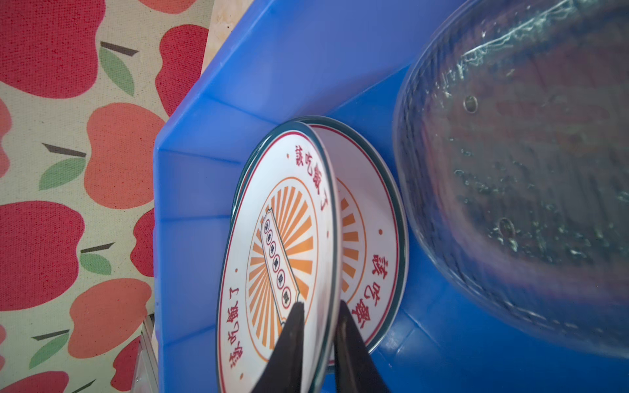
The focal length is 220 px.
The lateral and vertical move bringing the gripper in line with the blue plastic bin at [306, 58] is 0.5 centimeters to the left and 9.3 centimeters up.
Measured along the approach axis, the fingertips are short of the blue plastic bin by 8.8 centimeters.
